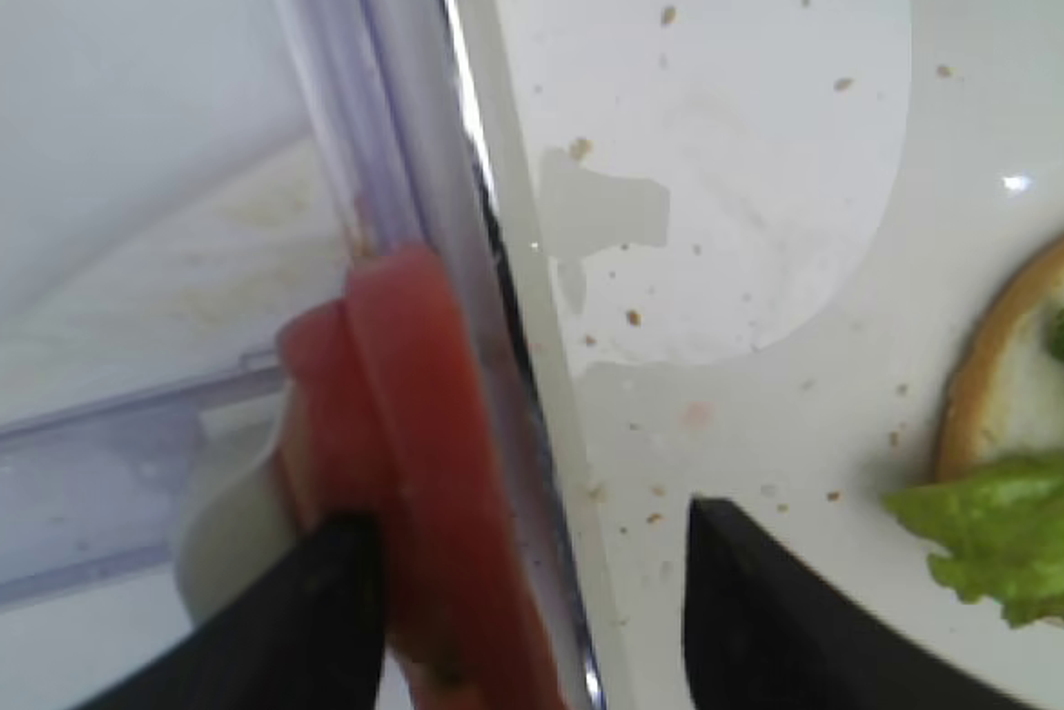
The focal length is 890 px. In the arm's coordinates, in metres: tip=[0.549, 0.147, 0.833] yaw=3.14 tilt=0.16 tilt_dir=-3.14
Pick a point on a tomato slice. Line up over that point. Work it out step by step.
Tomato slice: pixel (389, 436)
Spot straight below the gripper: (537, 564)
Error right in the image ≈ -0.019 m
Error up in the image ≈ 0.024 m
Image right, in the arm's axes = (cos(yaw), sin(yaw)) = (cos(3.14), sin(3.14)) = (-1.000, 0.002)
Image up, in the arm's axes = (-sin(yaw), cos(yaw)) = (-0.002, -1.000)
Move = error right × image right + error up × image up = -0.019 × (-1.000, 0.002) + 0.024 × (-0.002, -1.000) = (0.019, -0.024) m
Target = tip + move = (0.549, 0.147) + (0.019, -0.024) = (0.568, 0.123) m
Distance to move = √(0.019² + (-0.024)²) = 0.031 m
Lined up already (within 0.02 m)? 0.031 ≥ 0.02, so no
